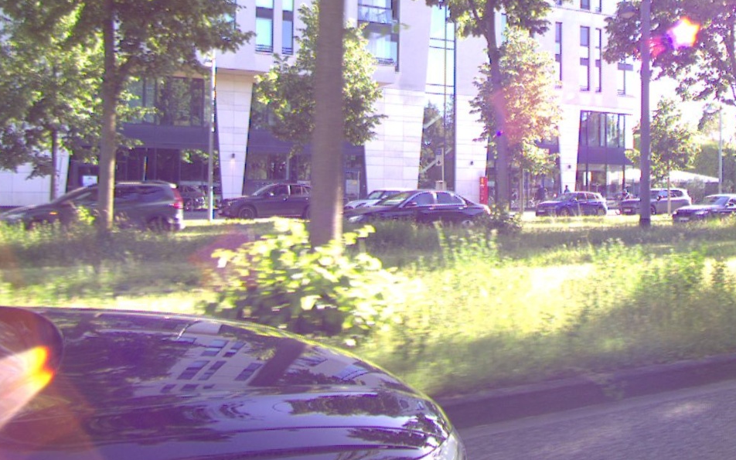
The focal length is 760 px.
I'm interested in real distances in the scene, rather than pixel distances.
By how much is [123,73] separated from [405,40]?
109 ft

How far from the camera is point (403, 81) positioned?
4695 centimetres

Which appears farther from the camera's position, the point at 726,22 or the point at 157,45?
the point at 726,22

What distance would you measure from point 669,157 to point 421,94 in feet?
51.7

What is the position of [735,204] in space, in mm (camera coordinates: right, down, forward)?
(12301, -819, 24698)

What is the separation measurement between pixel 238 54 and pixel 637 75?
2369 centimetres

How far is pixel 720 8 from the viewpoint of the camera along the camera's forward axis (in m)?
22.1

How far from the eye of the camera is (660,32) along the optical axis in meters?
21.5

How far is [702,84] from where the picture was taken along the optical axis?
80.5 feet

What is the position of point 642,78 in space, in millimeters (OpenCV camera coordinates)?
(8301, -4395, 22174)

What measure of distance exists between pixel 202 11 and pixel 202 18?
0.56 metres

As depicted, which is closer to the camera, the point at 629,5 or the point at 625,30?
the point at 629,5

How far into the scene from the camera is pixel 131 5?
15757mm

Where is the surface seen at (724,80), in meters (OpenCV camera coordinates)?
(13.61, -5.46, 27.87)

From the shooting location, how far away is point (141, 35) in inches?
610

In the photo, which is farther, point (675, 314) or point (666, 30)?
point (666, 30)

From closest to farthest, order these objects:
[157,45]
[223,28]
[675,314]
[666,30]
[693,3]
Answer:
[675,314]
[157,45]
[223,28]
[693,3]
[666,30]

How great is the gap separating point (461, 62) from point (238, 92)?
15110 millimetres

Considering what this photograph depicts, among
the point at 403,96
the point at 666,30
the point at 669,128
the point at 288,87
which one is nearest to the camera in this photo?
the point at 666,30

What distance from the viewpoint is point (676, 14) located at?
76.1 feet

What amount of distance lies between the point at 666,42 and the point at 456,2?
23.5 ft

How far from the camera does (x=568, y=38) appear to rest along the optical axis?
174 feet

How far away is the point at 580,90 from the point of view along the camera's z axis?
176ft
